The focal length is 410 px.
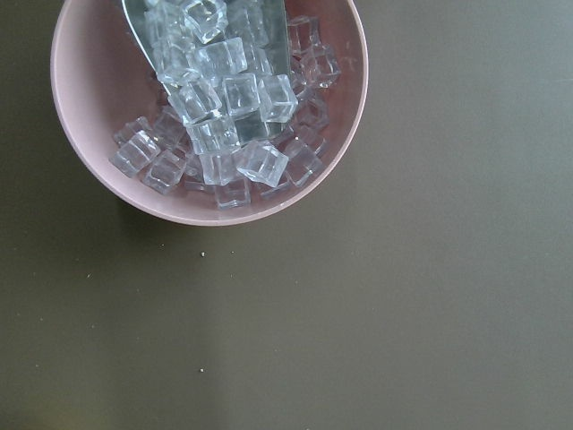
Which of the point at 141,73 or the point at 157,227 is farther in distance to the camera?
the point at 157,227

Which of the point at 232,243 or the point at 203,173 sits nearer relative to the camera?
the point at 203,173

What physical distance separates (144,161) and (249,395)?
0.216 metres

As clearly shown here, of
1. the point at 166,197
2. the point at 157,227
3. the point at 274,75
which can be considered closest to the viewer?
the point at 274,75

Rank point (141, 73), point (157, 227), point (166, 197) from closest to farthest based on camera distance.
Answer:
point (166, 197) < point (141, 73) < point (157, 227)

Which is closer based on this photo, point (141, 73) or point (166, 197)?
point (166, 197)

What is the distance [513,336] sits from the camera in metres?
0.367

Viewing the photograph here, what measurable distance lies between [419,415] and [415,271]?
0.415 ft

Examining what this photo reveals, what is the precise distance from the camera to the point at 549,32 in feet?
1.207

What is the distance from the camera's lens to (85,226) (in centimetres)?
35.4

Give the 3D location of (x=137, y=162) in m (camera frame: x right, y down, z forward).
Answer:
(-0.105, -0.036, 0.290)

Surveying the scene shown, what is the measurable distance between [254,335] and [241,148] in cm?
16.9

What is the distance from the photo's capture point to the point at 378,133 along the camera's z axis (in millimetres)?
362

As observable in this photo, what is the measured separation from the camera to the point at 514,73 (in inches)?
14.44

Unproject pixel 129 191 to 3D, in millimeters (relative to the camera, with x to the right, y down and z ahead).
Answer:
(-103, -15, 269)

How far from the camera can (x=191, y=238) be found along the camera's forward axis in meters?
0.357

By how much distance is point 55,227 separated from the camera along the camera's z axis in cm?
35.3

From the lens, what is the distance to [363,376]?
0.362 metres

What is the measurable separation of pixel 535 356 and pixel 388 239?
0.556 ft

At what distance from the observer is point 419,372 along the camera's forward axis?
36.4cm

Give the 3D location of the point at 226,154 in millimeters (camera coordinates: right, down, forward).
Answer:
(-42, -40, 280)

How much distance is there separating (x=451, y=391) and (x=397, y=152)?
8.48 inches

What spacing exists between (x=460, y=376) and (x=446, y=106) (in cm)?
23.9
